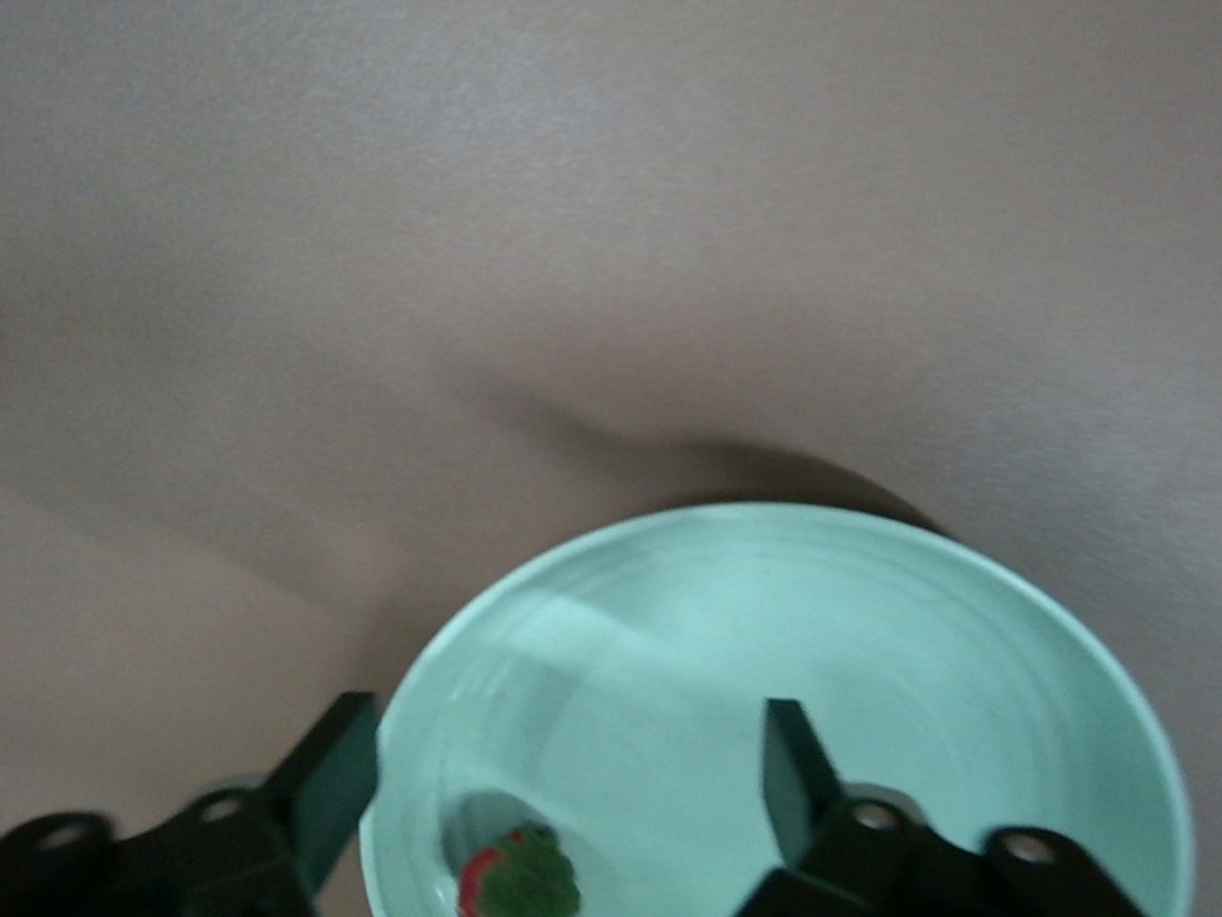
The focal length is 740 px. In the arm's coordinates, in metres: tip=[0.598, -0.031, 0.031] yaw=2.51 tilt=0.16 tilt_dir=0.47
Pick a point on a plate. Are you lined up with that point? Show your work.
Plate: at (587, 702)
Where the gripper would land: (586, 675)
Gap right in the picture ~ 0.000 m
Gap up in the picture ~ -0.009 m
Picture right, in the arm's axes = (cos(yaw), sin(yaw)) = (cos(2.51), sin(2.51)) = (-0.807, 0.590)
Picture up, in the arm's axes = (-sin(yaw), cos(yaw)) = (-0.590, -0.807)
Move = gap right * picture right + gap up * picture up = 0.000 * (-0.807, 0.590) + (-0.009) * (-0.590, -0.807) = (0.005, 0.007) m
New position = tip + move = (0.598, -0.031) + (0.005, 0.007) = (0.603, -0.024) m
Length of the move = sqrt(0.005**2 + 0.007**2) = 0.009 m
Lined up (within 0.02 m)? 0.009 < 0.02, so yes
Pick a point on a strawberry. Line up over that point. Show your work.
Strawberry: at (520, 877)
Where the gripper would land: (586, 675)
Gap right in the picture ~ -0.017 m
Gap up in the picture ~ -0.050 m
Picture right, in the arm's axes = (cos(yaw), sin(yaw)) = (cos(2.51), sin(2.51)) = (-0.807, 0.590)
Picture up, in the arm's axes = (-sin(yaw), cos(yaw)) = (-0.590, -0.807)
Move = gap right * picture right + gap up * picture up = -0.017 * (-0.807, 0.590) + (-0.050) * (-0.590, -0.807) = (0.043, 0.030) m
New position = tip + move = (0.598, -0.031) + (0.043, 0.030) = (0.641, -0.001) m
Length of the move = sqrt(0.043**2 + 0.030**2) = 0.052 m
Lined up to begin with (within 0.02 m)? 0.052 >= 0.02, so no
